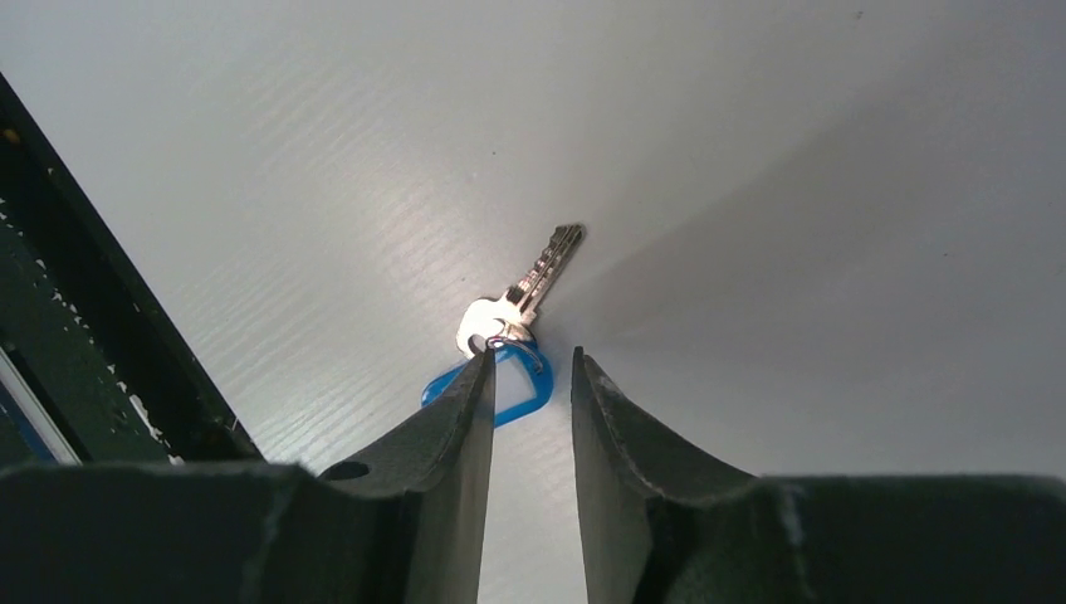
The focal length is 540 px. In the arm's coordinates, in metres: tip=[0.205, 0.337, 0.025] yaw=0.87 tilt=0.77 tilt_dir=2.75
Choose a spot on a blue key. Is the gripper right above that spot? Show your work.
Blue key: pixel (543, 269)
Going straight down, the gripper lands at: (545, 351)
Error right in the image ≈ 0.000 m
Error up in the image ≈ 0.025 m
Image right, in the arm's axes = (cos(yaw), sin(yaw)) = (cos(0.87), sin(0.87)) = (0.645, 0.764)
Image up, in the arm's axes = (-sin(yaw), cos(yaw)) = (-0.764, 0.645)
Move = error right * image right + error up * image up = 0.000 * (0.645, 0.764) + 0.025 * (-0.764, 0.645) = (-0.019, 0.016) m
Goal = tip + move = (0.205, 0.337) + (-0.019, 0.016) = (0.186, 0.353) m
Distance to move = sqrt((-0.019)^2 + 0.016^2) = 0.025 m
Lined up (within 0.02 m)? 0.025 >= 0.02, so no
